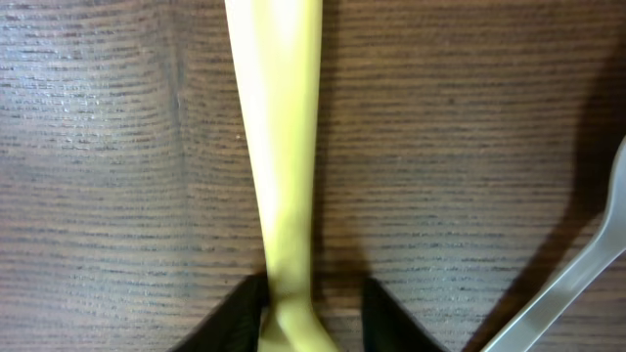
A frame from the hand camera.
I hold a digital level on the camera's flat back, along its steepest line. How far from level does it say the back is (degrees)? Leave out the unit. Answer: 15
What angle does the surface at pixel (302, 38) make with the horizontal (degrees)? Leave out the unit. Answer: 15
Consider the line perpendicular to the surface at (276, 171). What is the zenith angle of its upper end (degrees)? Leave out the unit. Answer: 5
